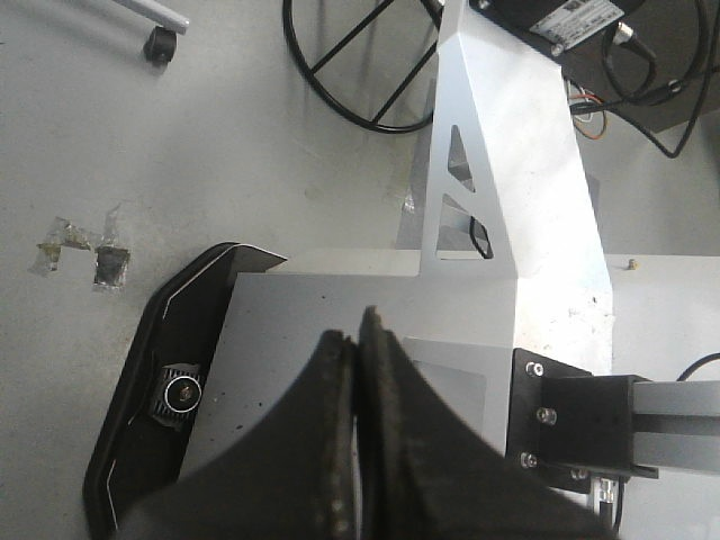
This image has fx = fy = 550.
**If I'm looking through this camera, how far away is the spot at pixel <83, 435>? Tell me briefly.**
Maybe 864 millimetres.

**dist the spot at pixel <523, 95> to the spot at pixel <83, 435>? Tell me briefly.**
About 819 millimetres apart.

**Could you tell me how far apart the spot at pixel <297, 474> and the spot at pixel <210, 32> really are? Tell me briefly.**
1219 millimetres or so.

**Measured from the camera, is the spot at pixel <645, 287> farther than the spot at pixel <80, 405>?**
No.

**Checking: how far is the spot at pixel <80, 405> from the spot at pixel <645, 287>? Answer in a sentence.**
That's roughly 816 millimetres.

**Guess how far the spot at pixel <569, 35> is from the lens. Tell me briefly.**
Approximately 412 millimetres.

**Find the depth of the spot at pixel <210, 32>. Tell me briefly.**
1149 millimetres from the camera.

